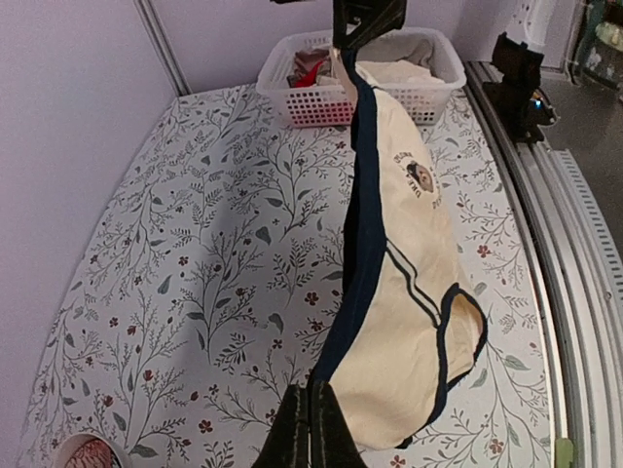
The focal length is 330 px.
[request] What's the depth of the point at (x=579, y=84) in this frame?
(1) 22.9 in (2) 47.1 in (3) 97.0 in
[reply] 1
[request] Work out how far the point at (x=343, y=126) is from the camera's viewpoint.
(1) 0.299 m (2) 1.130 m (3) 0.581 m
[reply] 3
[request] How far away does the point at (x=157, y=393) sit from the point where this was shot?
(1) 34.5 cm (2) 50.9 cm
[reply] 1
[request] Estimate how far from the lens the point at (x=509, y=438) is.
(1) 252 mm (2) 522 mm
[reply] 1
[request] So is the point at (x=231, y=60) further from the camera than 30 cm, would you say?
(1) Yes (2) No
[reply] 1
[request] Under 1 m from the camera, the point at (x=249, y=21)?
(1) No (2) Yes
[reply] 2
